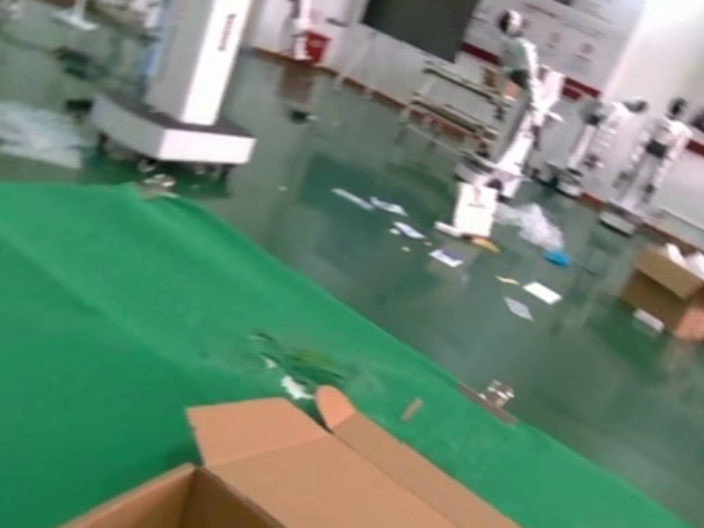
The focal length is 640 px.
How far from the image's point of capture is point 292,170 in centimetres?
413.0

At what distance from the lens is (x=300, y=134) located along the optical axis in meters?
4.97

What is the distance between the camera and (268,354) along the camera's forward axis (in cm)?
61.8

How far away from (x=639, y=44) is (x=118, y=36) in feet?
15.89

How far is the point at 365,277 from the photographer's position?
3034 millimetres

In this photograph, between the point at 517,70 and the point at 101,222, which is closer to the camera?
the point at 101,222

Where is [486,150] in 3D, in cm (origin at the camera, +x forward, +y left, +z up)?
(589.7, -125.1, 104.5)

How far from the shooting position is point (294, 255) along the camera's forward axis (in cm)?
296.8

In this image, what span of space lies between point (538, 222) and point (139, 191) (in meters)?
4.59

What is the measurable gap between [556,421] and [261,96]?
4155 mm

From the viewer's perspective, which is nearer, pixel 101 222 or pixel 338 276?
pixel 101 222

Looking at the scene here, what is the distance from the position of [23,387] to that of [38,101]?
3.35 metres

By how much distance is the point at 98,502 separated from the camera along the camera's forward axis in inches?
15.55

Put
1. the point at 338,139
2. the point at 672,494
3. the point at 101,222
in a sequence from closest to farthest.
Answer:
the point at 101,222 < the point at 672,494 < the point at 338,139

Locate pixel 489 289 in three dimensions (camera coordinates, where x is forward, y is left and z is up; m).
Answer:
(3.526, -0.773, -0.143)

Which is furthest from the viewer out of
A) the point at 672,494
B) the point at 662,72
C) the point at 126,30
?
the point at 662,72

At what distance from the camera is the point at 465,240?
413.8cm

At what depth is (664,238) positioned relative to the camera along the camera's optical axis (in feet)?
20.16

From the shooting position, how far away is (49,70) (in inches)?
156.61

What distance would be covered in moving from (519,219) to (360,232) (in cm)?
192.2

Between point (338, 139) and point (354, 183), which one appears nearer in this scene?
point (354, 183)

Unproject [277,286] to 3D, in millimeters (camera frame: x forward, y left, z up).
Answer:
(759, 85, -27)

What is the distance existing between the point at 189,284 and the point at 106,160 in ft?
8.41
